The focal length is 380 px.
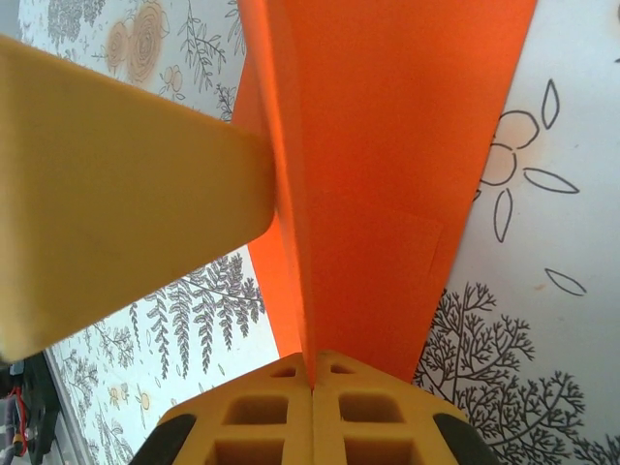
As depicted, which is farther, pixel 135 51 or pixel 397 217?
pixel 135 51

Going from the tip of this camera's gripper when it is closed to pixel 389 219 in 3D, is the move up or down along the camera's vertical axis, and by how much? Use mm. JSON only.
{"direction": "up", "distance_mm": 37}

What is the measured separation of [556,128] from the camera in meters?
0.075

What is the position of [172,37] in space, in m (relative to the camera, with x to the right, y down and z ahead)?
(-0.067, -0.094, 0.183)

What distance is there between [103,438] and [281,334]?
0.618 ft

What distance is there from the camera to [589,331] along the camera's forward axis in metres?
0.070

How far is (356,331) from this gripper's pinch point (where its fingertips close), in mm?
16

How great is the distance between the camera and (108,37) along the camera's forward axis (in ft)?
0.791

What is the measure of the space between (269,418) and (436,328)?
0.143ft

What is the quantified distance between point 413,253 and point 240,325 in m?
0.078

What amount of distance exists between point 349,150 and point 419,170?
0.062ft

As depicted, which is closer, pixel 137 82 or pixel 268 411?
pixel 268 411

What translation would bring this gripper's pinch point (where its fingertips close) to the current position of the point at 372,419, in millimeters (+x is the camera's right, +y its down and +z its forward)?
(11, 3, -19)

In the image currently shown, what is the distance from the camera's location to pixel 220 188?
56mm

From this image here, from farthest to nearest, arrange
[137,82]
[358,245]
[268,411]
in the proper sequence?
[137,82], [358,245], [268,411]

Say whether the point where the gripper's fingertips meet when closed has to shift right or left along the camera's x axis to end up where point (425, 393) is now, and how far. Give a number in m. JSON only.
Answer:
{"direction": "right", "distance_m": 0.021}

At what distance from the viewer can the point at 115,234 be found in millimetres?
46

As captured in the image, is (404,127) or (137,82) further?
(137,82)

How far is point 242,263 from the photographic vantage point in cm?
14.2

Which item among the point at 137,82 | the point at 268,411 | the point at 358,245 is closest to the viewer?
the point at 268,411

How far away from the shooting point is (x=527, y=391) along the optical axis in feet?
0.253

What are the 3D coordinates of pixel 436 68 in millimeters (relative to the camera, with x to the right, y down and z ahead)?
(28, -37, 86)

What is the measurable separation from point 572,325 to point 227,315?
0.370ft

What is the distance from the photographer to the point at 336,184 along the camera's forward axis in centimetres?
10.1

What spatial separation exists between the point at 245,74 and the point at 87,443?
26.3cm

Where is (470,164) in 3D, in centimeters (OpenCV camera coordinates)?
(3.5, -1.5, 8.4)

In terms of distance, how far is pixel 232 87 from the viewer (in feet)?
0.486
